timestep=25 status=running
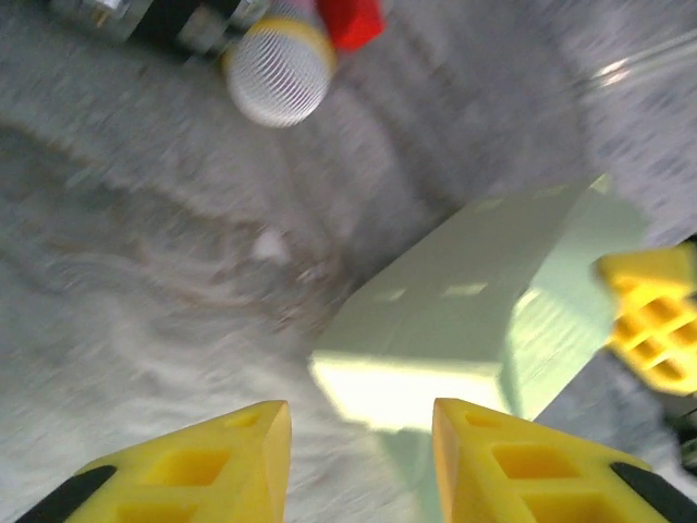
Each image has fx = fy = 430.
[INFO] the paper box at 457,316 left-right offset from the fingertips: Right: 4.3 cm.
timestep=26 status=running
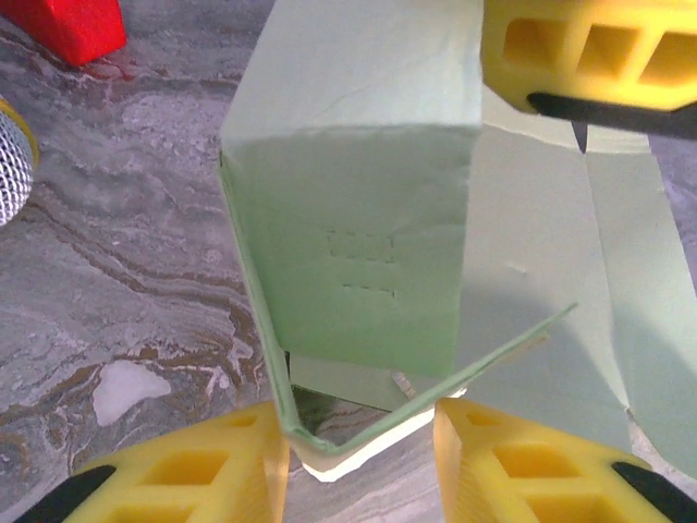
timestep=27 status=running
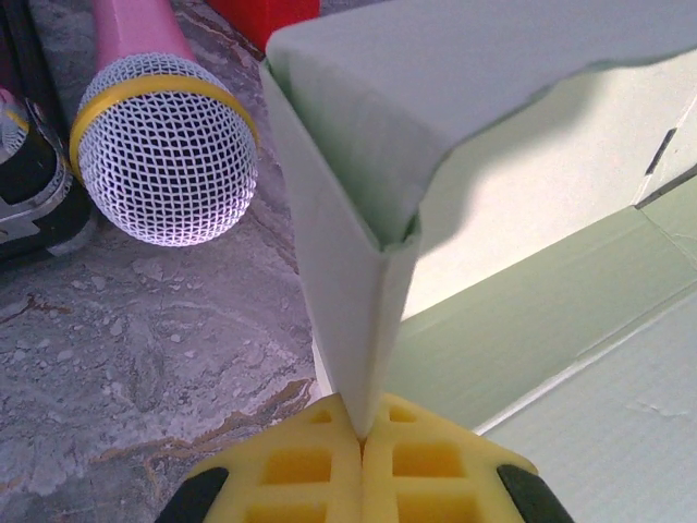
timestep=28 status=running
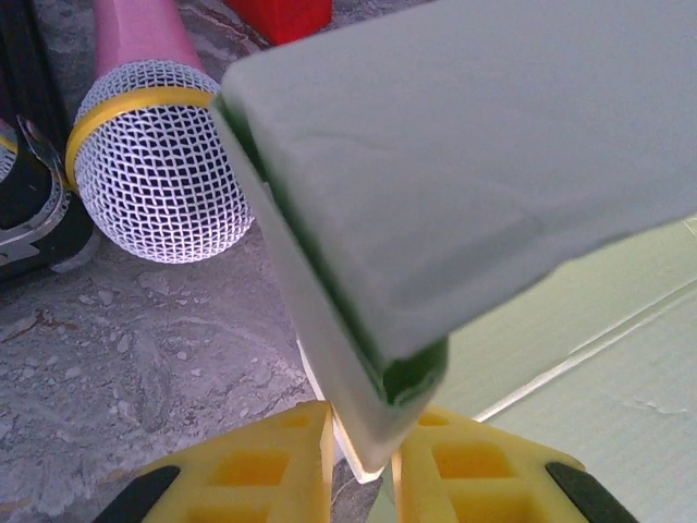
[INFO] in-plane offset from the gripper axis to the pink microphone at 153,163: Left: 4.9 cm, then up: 4.9 cm.
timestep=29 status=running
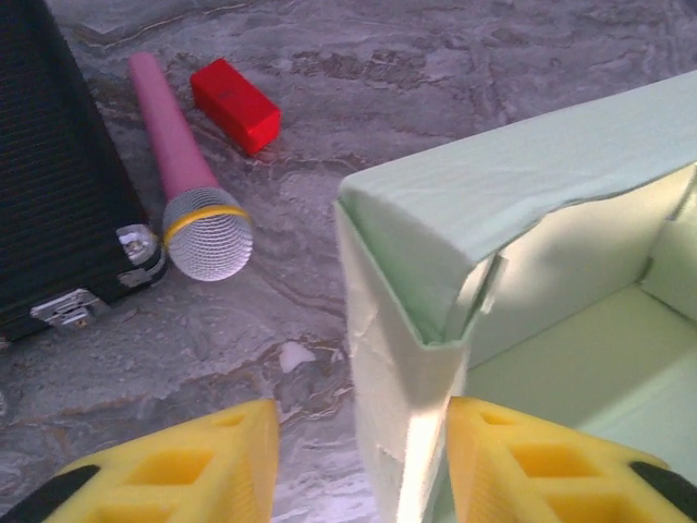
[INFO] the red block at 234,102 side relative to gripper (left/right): Left.
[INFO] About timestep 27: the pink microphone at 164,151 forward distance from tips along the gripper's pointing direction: 4.1 cm.
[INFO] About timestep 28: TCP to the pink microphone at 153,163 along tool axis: 3.2 cm.
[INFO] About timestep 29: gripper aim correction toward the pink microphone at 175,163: Left: 11.4 cm, then up: 1.3 cm.
